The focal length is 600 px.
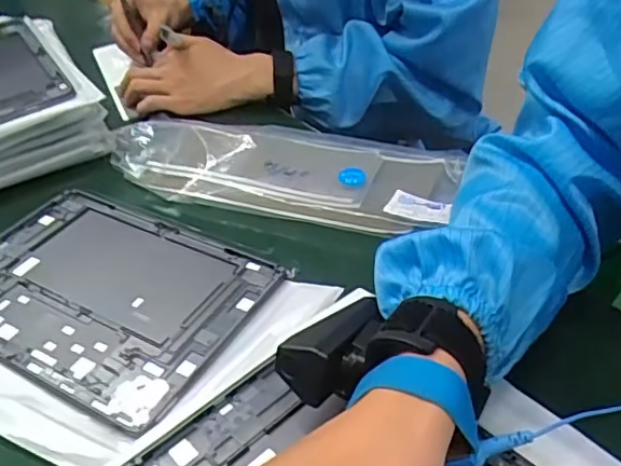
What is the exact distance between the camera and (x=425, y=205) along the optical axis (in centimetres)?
52.8

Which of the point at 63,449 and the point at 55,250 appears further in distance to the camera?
the point at 55,250

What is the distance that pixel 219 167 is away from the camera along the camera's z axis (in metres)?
0.598

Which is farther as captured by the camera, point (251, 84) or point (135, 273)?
point (251, 84)

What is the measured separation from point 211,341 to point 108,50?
522mm

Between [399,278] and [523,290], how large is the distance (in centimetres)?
6.6

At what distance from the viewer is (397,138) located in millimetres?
780

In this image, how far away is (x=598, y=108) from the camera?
0.332 meters

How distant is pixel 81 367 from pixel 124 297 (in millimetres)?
68

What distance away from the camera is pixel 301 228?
1.816ft

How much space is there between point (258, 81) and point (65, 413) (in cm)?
40.2

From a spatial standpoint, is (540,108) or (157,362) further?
(157,362)

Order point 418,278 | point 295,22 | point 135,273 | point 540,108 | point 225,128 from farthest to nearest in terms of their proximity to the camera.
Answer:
point 295,22 > point 225,128 > point 135,273 > point 540,108 > point 418,278

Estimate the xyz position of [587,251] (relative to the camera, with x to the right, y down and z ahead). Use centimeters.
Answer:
(18.0, 1.2, 38.0)

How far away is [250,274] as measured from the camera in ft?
1.648

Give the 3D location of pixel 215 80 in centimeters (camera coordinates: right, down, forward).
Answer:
(-10.5, -16.9, 67.8)

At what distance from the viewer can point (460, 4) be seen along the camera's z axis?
60.1 cm

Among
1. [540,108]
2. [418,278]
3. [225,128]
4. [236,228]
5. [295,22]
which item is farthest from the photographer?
[295,22]

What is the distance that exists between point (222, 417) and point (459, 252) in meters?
0.163

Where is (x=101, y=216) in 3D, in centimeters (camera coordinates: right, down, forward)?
(-19.3, -1.5, 57.7)

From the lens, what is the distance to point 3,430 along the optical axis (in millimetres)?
406

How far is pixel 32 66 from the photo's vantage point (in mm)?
654

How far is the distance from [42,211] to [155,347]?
21.5cm
